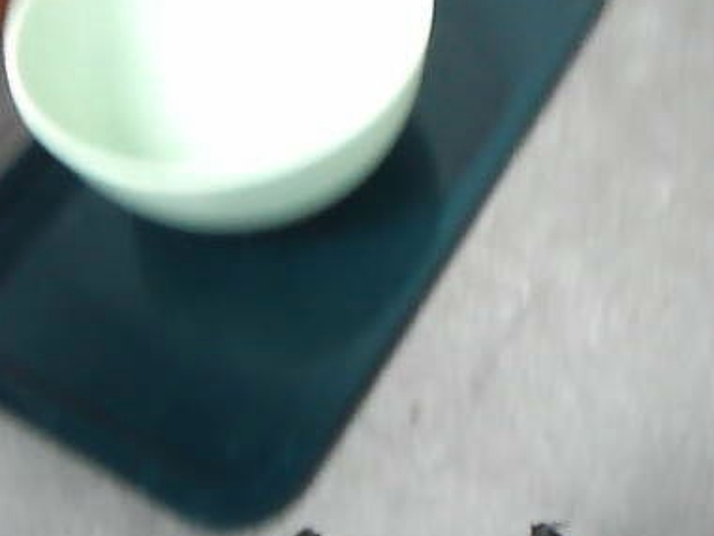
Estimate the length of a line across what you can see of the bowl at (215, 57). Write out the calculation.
True span ≈ 12.7 cm
Opposite edges: (6, 66), (421, 66)
Span in pixels = 421 - 6 = 415 px
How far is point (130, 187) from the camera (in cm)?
24.3
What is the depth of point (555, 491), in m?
0.257
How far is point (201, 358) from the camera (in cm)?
28.0
